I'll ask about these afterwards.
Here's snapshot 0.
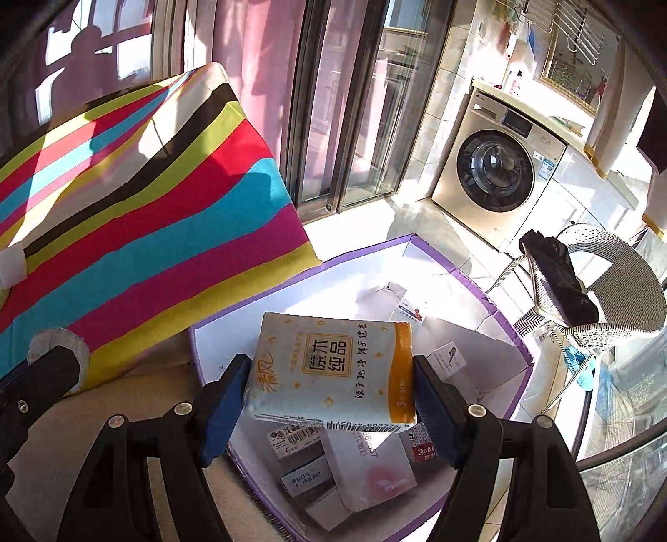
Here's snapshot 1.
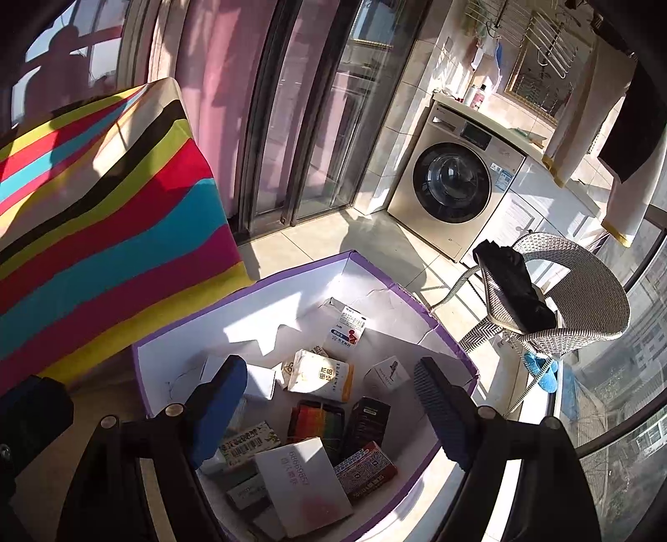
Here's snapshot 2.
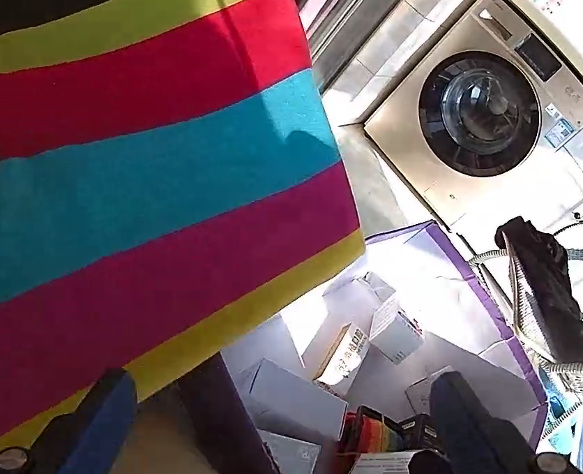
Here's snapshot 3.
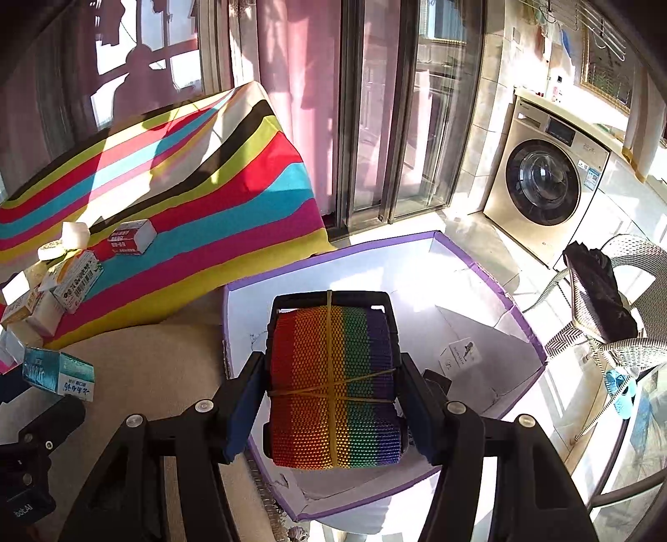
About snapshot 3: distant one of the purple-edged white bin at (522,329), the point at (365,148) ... the point at (365,148)
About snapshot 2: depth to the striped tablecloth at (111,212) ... 7 inches
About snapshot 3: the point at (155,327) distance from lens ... 8 inches
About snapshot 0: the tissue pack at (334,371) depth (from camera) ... 4 inches
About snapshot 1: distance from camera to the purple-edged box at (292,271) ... 12 inches
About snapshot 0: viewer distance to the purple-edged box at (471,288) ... 12 inches
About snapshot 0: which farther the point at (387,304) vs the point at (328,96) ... the point at (328,96)
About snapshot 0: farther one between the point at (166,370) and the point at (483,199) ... the point at (483,199)
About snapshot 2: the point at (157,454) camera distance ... 6 inches
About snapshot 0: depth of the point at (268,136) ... 35 inches
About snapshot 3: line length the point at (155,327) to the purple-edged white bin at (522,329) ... 16 inches
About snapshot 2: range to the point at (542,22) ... 48 inches
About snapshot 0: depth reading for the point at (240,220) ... 9 inches
